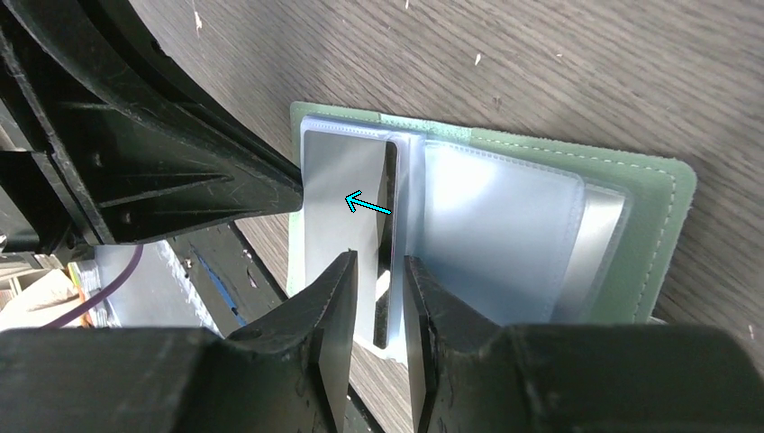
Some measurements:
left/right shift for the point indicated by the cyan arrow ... 13 millimeters to the left.
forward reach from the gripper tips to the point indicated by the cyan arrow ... 28 millimeters.
